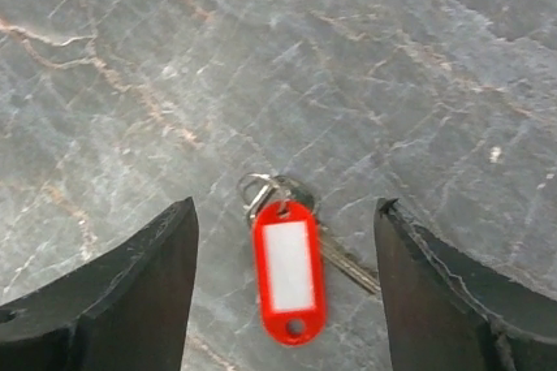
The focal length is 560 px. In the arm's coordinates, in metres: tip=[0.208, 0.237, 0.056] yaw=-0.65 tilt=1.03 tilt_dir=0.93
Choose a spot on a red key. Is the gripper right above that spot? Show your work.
Red key: pixel (286, 268)
Where the gripper would land: (288, 215)
Offset right in the picture ≈ -0.001 m
Offset up in the picture ≈ -0.017 m
Picture right, in the arm's axes = (cos(yaw), sin(yaw)) = (cos(-0.65), sin(-0.65)) = (0.796, -0.605)
Picture up, in the arm's axes = (-sin(yaw), cos(yaw)) = (0.605, 0.796)
Move = offset right × picture right + offset up × picture up = -0.001 × (0.796, -0.605) + (-0.017) × (0.605, 0.796) = (-0.011, -0.013) m
Target = tip + move = (0.208, 0.237) + (-0.011, -0.013) = (0.197, 0.224) m
Distance to move = √((-0.011)² + (-0.013)²) = 0.017 m
Lined up (within 0.02 m)? 0.017 < 0.02, so yes
